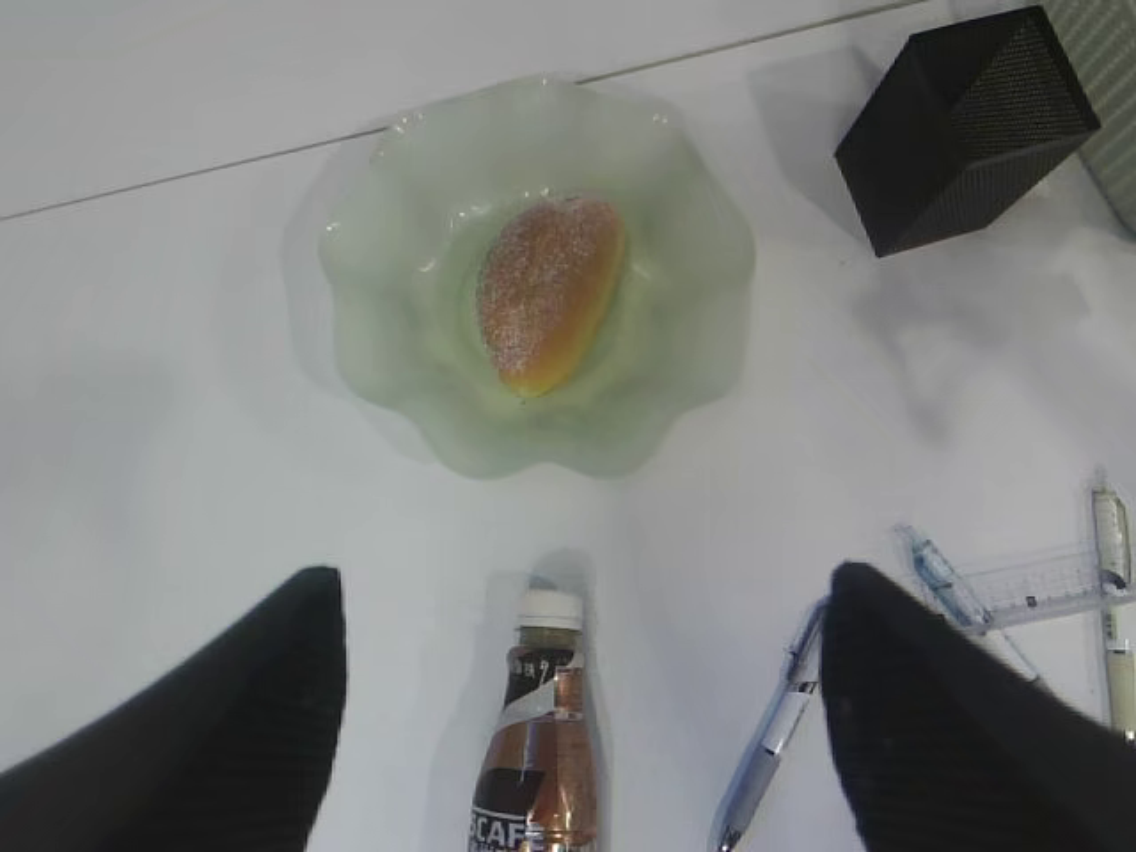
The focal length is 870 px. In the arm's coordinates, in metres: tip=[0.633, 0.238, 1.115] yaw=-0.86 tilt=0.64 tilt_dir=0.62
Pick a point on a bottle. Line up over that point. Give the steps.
Bottle: pixel (535, 797)
Where the gripper would land: (534, 631)
Error right in the picture ≈ 0.002 m
Error up in the picture ≈ -0.069 m
Picture right, in the arm's axes = (cos(yaw), sin(yaw)) = (cos(-0.86), sin(-0.86)) = (0.652, -0.758)
Picture up, in the arm's axes = (-sin(yaw), cos(yaw)) = (0.758, 0.652)
Move = error right * picture right + error up * picture up = 0.002 * (0.652, -0.758) + (-0.069) * (0.758, 0.652) = (-0.051, -0.047) m
Goal = tip + move = (0.633, 0.238) + (-0.051, -0.047) = (0.582, 0.191) m
Length of the move = sqrt((-0.051)^2 + (-0.047)^2) = 0.069 m
Lined up already (within 0.02 m)? 0.069 >= 0.02, so no
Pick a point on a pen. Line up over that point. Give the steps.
Pen: pixel (799, 682)
Where the gripper would land: (534, 631)
Error right in the picture ≈ 0.134 m
Error up in the picture ≈ -0.023 m
Picture right, in the arm's axes = (cos(yaw), sin(yaw)) = (cos(-0.86), sin(-0.86)) = (0.652, -0.758)
Picture up, in the arm's axes = (-sin(yaw), cos(yaw)) = (0.758, 0.652)
Move = error right * picture right + error up * picture up = 0.134 * (0.652, -0.758) + (-0.023) * (0.758, 0.652) = (0.070, -0.117) m
Goal = tip + move = (0.633, 0.238) + (0.070, -0.117) = (0.703, 0.121) m
Length of the move = sqrt(0.070^2 + (-0.117)^2) = 0.136 m
Lined up already (within 0.02 m)? 0.136 >= 0.02, so no
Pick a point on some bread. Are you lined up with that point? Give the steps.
Bread: pixel (554, 265)
Where the gripper would land: (534, 631)
Error right in the picture ≈ 0.006 m
Error up in the picture ≈ 0.173 m
Picture right, in the arm's axes = (cos(yaw), sin(yaw)) = (cos(-0.86), sin(-0.86)) = (0.652, -0.758)
Picture up, in the arm's axes = (-sin(yaw), cos(yaw)) = (0.758, 0.652)
Move = error right * picture right + error up * picture up = 0.006 * (0.652, -0.758) + 0.173 * (0.758, 0.652) = (0.135, 0.108) m
Goal = tip + move = (0.633, 0.238) + (0.135, 0.108) = (0.768, 0.346) m
Length of the move = sqrt(0.135^2 + 0.108^2) = 0.173 m
Lined up (within 0.02 m)? 0.173 >= 0.02, so no
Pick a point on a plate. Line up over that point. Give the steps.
Plate: pixel (458, 164)
Where the gripper would land: (534, 631)
Error right in the picture ≈ -0.044 m
Error up in the picture ≈ 0.244 m
Picture right, in the arm's axes = (cos(yaw), sin(yaw)) = (cos(-0.86), sin(-0.86)) = (0.652, -0.758)
Picture up, in the arm's axes = (-sin(yaw), cos(yaw)) = (0.758, 0.652)
Move = error right * picture right + error up * picture up = -0.044 * (0.652, -0.758) + 0.244 * (0.758, 0.652) = (0.156, 0.192) m
Goal = tip + move = (0.633, 0.238) + (0.156, 0.192) = (0.789, 0.430) m
Length of the move = sqrt(0.156^2 + 0.192^2) = 0.247 m
Lined up already (within 0.02 m)? 0.247 >= 0.02, so no
